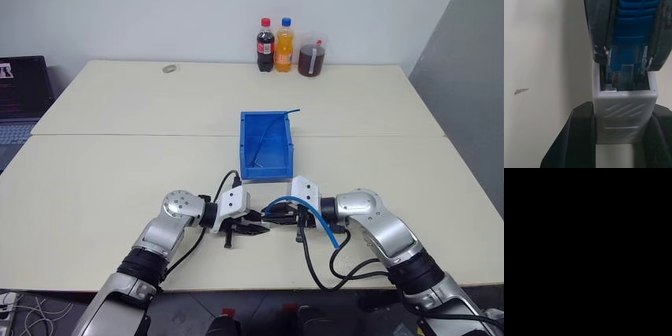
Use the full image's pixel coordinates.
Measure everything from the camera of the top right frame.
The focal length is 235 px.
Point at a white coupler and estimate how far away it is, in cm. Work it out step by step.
Pixel: (624, 107)
Opposite edges: (593, 104), (655, 104)
Size in the image = 655 - 593 = 62 px
Actual size ≈ 1.9 cm
Distance = focal length × actual size / size in the image = 235 × 1.9 / 62 = 7.2 cm
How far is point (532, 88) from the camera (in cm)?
11.1
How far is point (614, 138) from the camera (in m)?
0.090
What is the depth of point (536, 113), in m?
0.102
